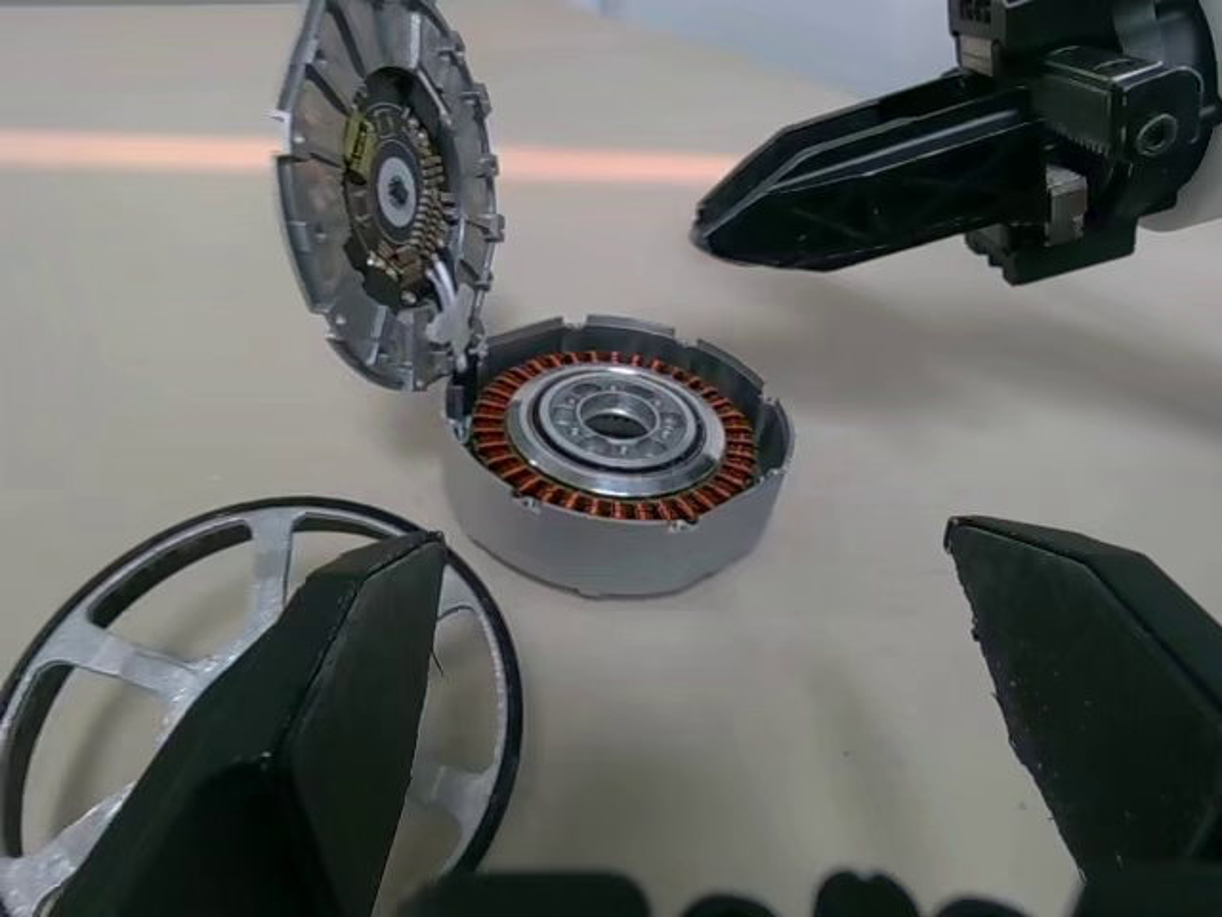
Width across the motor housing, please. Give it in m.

0.077 metres

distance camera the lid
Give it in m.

0.157 metres

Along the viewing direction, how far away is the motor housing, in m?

0.168 metres

